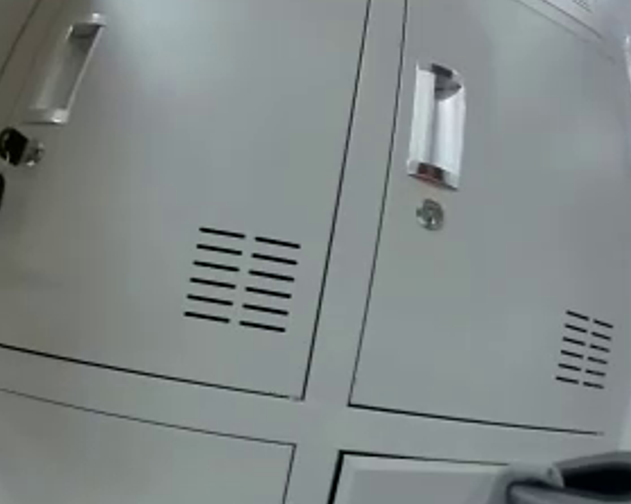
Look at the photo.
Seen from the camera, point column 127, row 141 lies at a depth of 0.223 m.
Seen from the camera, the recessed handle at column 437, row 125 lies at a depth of 0.262 m.
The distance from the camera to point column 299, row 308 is 0.215 m.
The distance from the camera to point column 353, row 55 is 0.264 m.
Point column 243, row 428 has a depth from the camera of 0.192 m.
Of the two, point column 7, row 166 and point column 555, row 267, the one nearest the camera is point column 7, row 166.
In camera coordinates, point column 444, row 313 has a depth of 0.231 m.
